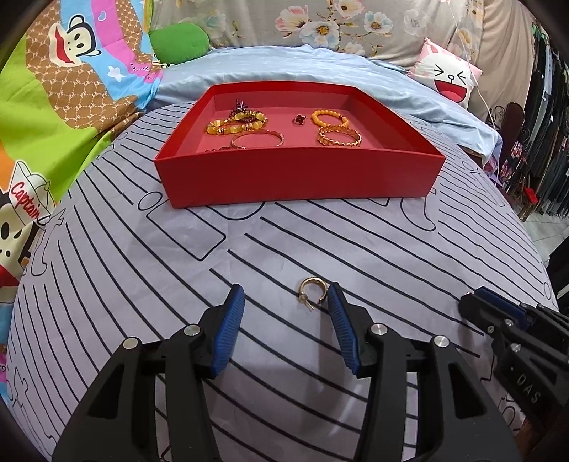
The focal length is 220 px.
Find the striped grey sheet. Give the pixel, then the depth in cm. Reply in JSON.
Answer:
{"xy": [141, 267], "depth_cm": 13.1}

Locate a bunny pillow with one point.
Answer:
[448,76]

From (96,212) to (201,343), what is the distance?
0.19m

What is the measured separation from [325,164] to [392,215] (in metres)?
0.08

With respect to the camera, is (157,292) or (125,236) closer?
(157,292)

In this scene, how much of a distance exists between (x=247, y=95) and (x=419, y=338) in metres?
0.37

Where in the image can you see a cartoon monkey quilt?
(64,89)

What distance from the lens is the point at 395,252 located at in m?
0.15

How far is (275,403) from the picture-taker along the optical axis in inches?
3.37

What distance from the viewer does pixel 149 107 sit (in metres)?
0.41

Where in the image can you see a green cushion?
(180, 43)

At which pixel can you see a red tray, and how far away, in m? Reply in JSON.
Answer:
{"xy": [298, 173], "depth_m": 0.152}

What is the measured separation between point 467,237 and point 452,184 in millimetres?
91

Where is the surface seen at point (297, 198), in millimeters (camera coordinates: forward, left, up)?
(173, -11, 26)

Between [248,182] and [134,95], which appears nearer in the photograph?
[248,182]

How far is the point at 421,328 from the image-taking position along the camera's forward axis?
0.11 meters

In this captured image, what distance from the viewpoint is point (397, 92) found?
1.448ft

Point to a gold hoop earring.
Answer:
(310,291)

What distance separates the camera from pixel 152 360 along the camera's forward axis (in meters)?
0.06

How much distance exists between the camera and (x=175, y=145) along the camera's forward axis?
161 millimetres

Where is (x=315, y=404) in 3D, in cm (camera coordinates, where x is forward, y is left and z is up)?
(8.5, -1.6, -8.9)

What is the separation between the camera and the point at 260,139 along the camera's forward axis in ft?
0.79

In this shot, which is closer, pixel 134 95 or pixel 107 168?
pixel 107 168
